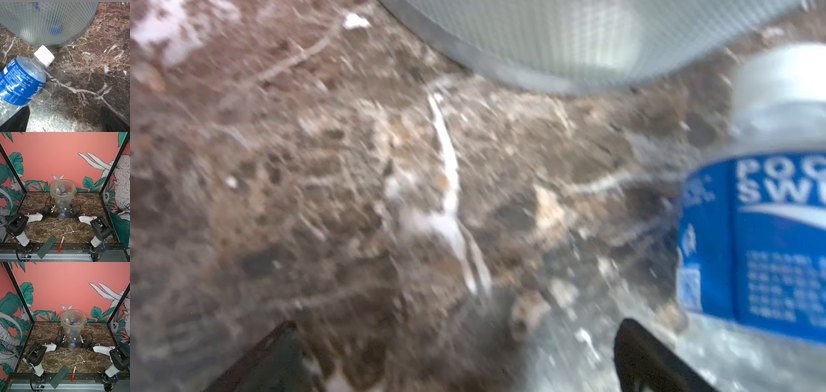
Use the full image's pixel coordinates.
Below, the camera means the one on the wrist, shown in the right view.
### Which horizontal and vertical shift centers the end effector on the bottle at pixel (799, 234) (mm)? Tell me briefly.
The offset is 92 mm right and 31 mm up.

